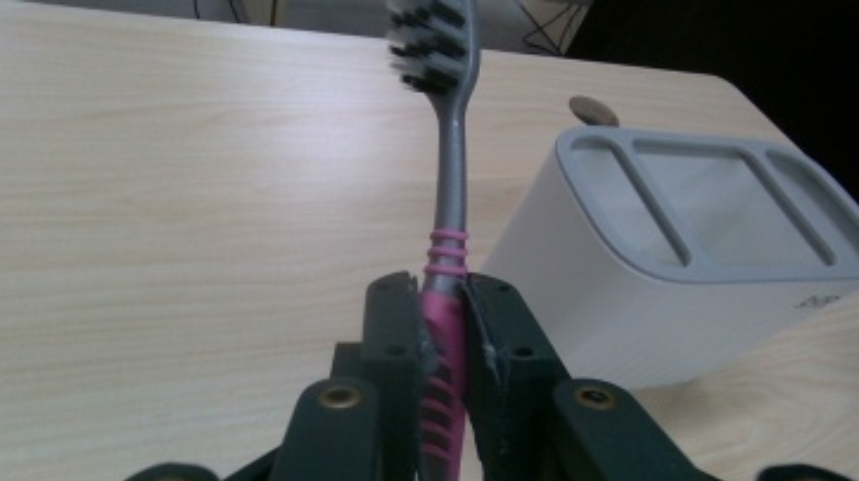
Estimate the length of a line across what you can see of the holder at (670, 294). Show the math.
True span ≈ 13.8 cm
Edges: (510, 221), (844, 295)
Apparent span = √((844 - 510)² + (295 - 221)²) = 342 px
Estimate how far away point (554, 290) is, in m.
0.199
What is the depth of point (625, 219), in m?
0.207
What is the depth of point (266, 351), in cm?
23.6
